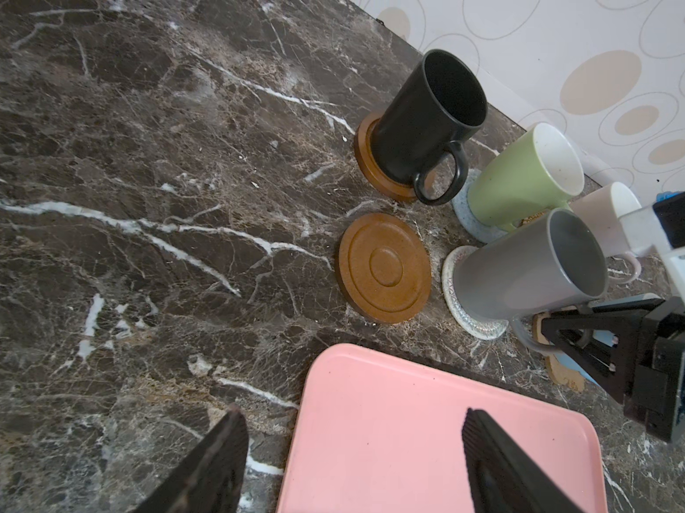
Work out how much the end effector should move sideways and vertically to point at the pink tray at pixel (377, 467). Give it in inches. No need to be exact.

right 1; down 7

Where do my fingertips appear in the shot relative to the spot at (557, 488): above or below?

above

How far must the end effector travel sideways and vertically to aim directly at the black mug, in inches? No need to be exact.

right 3; up 3

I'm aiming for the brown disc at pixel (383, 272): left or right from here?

right

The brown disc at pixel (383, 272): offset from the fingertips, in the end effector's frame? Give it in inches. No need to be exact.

right 1; down 2; forward 8

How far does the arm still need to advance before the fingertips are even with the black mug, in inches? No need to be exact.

9

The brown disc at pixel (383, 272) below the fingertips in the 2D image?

no

